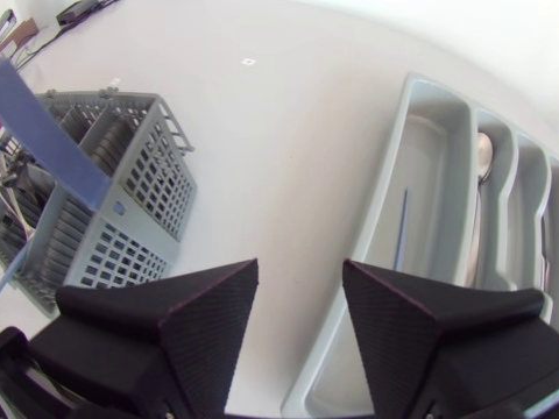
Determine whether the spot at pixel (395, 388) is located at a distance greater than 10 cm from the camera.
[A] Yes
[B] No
[B] No
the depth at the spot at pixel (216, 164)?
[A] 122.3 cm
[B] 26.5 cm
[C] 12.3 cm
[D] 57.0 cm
[B] 26.5 cm
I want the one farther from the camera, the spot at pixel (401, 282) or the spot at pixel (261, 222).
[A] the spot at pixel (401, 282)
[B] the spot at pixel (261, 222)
[B] the spot at pixel (261, 222)
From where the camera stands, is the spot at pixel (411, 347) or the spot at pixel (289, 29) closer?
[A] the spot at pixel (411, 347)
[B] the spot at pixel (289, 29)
[A] the spot at pixel (411, 347)
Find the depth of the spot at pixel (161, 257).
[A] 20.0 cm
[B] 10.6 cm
[A] 20.0 cm
